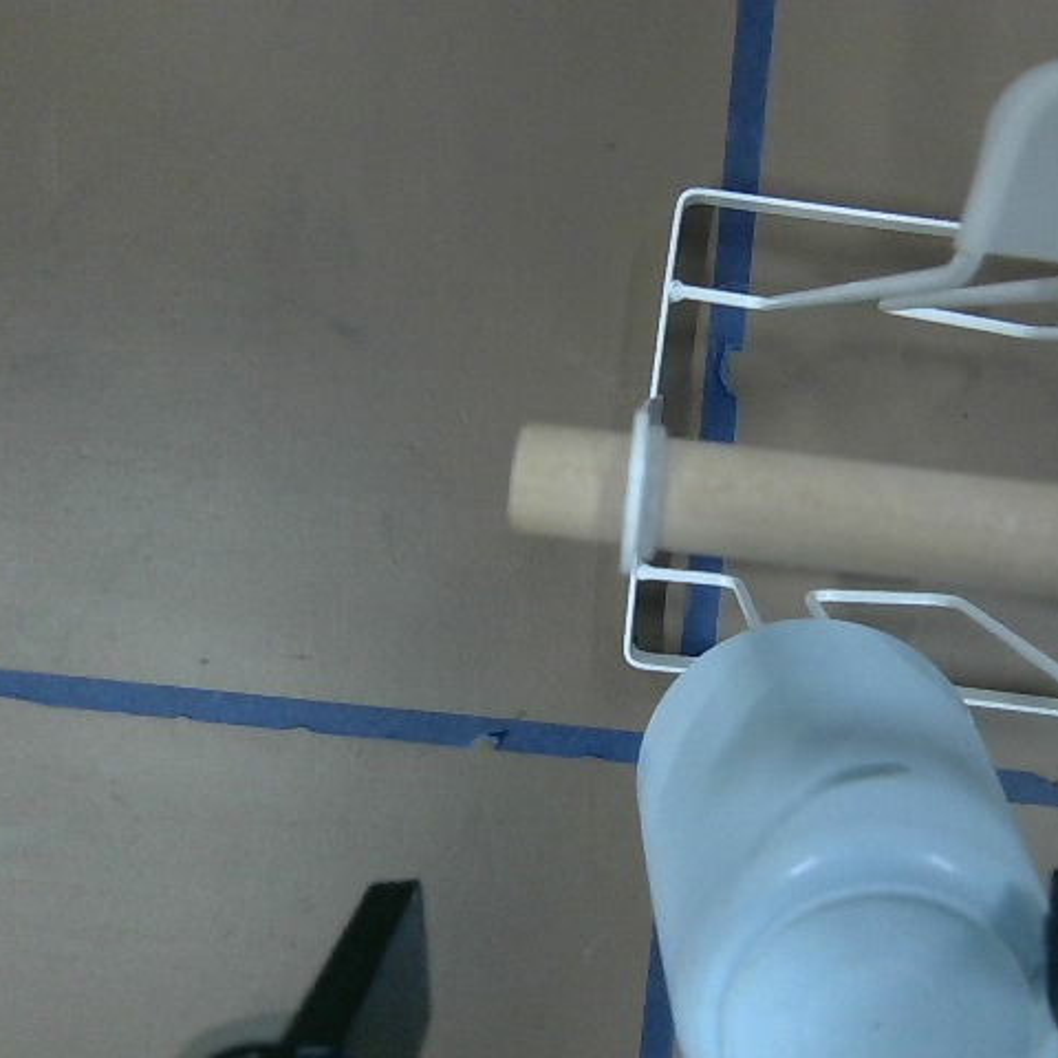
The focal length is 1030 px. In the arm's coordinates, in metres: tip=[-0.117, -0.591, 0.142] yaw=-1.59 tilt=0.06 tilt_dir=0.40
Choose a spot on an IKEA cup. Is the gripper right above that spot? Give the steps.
IKEA cup: at (827, 838)
Where the gripper would land: (730, 898)
Error right in the image ≈ 0.014 m
Error up in the image ≈ 0.014 m
Image right, in the arm's axes = (cos(yaw), sin(yaw)) = (cos(-1.59), sin(-1.59)) = (-0.019, -1.000)
Image up, in the arm's axes = (-sin(yaw), cos(yaw)) = (1.000, -0.019)
Move = error right * image right + error up * image up = 0.014 * (-0.019, -1.000) + 0.014 * (1.000, -0.019) = (0.014, -0.014) m
Goal = tip + move = (-0.117, -0.591) + (0.014, -0.014) = (-0.103, -0.605) m
Length of the move = sqrt(0.014^2 + (-0.014)^2) = 0.01980 m
Lined up (within 0.02 m)? 0.01980 < 0.02, so yes
